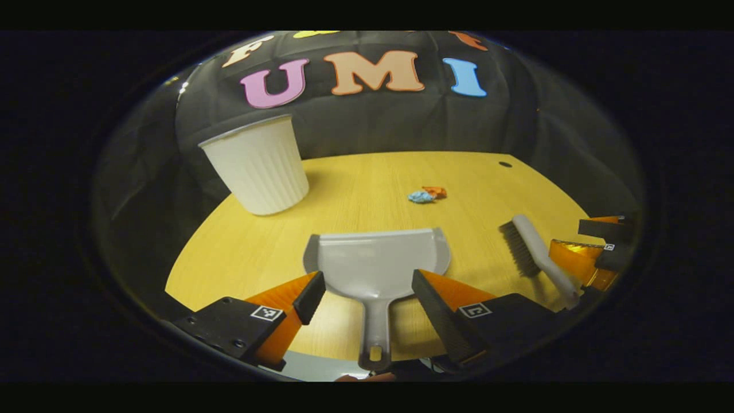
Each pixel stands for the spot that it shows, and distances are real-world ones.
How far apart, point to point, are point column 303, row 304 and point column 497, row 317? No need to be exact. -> 11 cm
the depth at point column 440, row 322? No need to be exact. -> Roughly 8 cm from the viewpoint.
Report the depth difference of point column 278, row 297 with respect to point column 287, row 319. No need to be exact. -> 2 cm behind.
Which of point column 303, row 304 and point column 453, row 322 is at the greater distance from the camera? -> It's point column 303, row 304.
